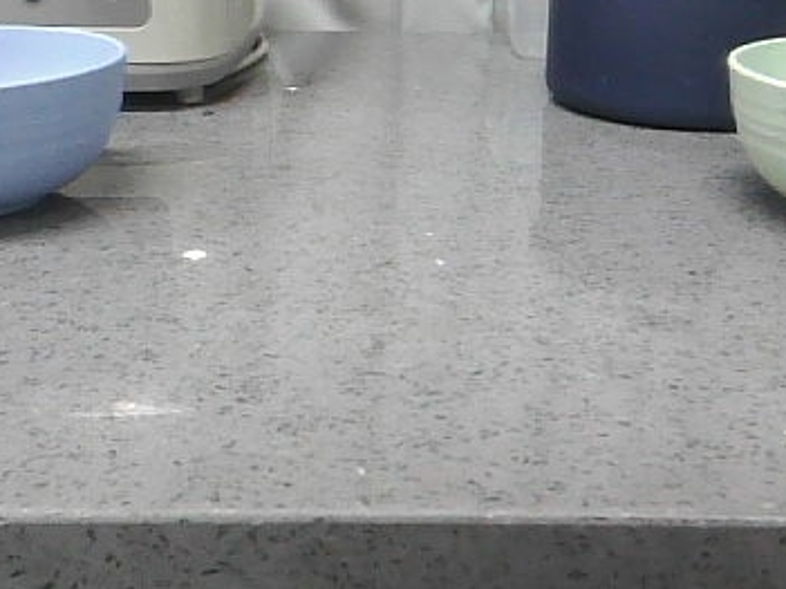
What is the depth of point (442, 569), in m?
0.249
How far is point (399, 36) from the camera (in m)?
0.854
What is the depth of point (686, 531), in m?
0.245
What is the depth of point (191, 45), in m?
0.575
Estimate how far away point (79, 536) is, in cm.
24.5
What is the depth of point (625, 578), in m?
0.249
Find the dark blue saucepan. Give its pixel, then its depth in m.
(652, 3), 0.528 m
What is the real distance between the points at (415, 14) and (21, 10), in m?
0.342
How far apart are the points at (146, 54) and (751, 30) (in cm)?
30.1
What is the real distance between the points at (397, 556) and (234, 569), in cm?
3.7
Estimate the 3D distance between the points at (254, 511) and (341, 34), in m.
0.696
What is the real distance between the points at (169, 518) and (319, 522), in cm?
3.3
